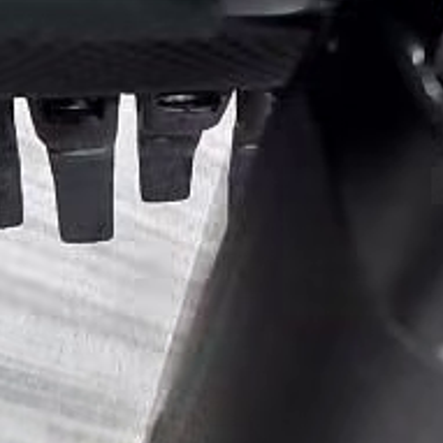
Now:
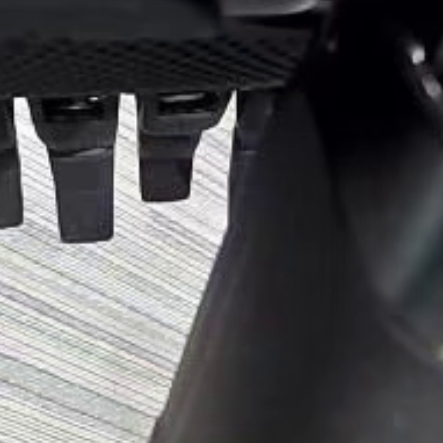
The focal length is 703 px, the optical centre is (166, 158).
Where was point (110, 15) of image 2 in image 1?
on the gripper
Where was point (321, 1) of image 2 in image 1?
on the gripper
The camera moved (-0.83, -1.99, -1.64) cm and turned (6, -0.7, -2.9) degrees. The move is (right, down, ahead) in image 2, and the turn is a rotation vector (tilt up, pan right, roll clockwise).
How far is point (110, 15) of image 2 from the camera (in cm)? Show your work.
Match in image 1: it moves with the camera, so can't triangulate
Depth: about 7.3 cm
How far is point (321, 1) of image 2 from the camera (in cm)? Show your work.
Match in image 1: it moves with the camera, so can't triangulate
Depth: about 7.0 cm
